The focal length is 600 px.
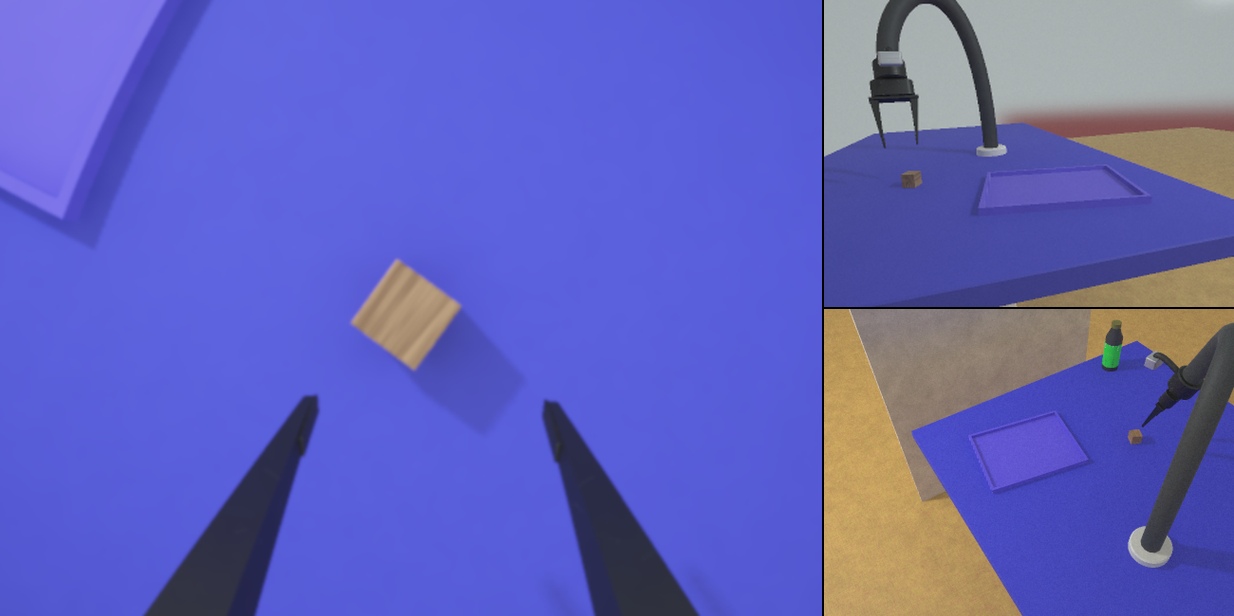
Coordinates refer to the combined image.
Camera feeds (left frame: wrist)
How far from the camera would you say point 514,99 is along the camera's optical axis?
0.229 meters

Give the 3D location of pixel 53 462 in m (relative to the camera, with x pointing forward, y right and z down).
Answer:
(0.239, -0.166, 0.072)

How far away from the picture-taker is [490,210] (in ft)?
0.754

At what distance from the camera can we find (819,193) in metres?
0.224

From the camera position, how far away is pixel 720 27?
0.736 ft

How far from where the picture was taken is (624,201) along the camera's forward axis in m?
0.228

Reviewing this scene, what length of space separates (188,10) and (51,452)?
21.0 centimetres

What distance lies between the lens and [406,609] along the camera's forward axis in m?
0.233

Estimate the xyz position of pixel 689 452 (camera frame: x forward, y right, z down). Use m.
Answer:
(0.228, 0.116, 0.061)

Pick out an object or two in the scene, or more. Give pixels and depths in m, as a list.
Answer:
- cube (406,315): 0.204 m
- tray (33,6): 0.234 m

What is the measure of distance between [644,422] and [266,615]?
0.598 ft

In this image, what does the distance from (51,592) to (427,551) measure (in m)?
0.192

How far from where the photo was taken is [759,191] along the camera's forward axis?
0.738ft

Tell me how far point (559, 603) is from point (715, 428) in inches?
3.94

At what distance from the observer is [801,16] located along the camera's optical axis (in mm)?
222
